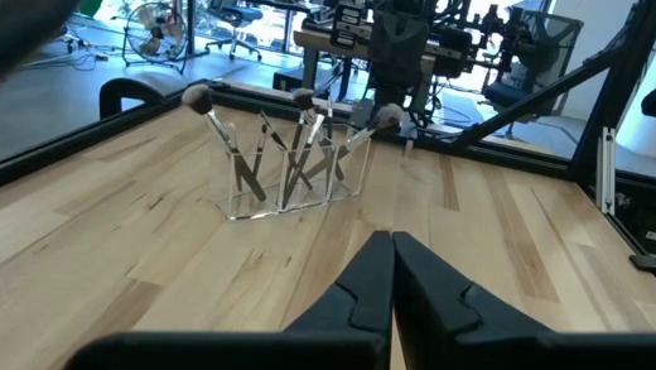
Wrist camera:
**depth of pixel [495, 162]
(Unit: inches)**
Approx. 28.6 inches

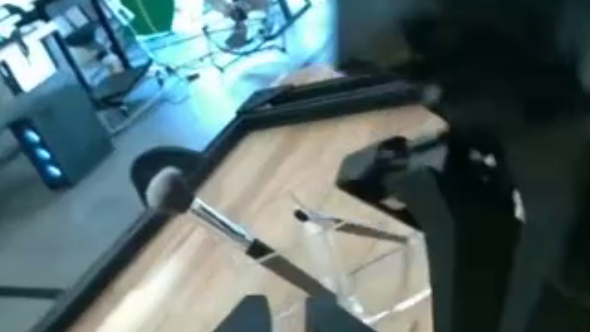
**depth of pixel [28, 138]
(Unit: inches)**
Approx. 130.5 inches

